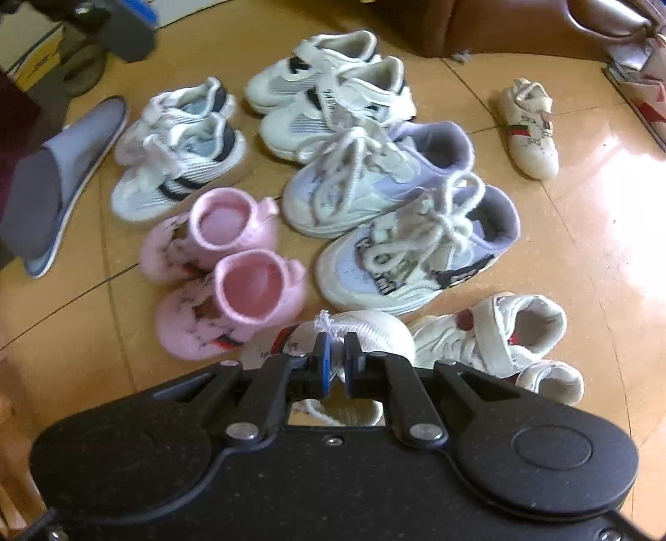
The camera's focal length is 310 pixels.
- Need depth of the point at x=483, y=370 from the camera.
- ~7.2 inches
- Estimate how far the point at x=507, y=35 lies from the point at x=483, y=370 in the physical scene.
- ~18.5 inches
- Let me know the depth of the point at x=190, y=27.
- ~14.9 inches
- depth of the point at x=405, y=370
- ~3.5 inches
